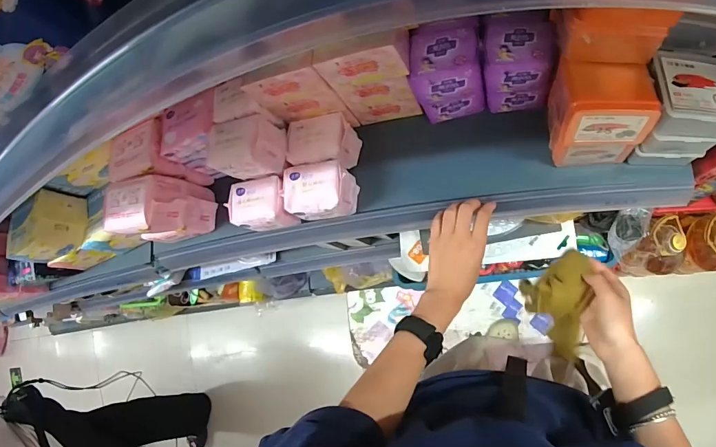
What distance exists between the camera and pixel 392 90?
51.2 centimetres

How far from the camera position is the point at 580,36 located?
0.329 meters

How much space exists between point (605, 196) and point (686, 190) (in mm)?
134

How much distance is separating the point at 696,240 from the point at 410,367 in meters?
1.052

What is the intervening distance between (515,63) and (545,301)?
0.291 m

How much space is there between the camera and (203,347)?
1705 millimetres

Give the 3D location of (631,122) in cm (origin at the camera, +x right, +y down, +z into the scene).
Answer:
(27.5, -11.9, 37.2)

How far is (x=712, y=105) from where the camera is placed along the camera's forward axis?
0.312 metres

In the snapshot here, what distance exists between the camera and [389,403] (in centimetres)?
38.8

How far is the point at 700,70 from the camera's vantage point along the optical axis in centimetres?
32.6

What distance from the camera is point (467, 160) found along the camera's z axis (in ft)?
1.840

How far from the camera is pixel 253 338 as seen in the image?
168.5 cm

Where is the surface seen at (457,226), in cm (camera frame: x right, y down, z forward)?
(12.1, 0.4, 50.8)

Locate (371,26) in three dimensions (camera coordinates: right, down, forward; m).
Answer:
(0.000, -0.081, 0.162)

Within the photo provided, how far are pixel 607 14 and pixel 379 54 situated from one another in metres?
0.236

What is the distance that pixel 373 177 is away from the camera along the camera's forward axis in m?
0.608
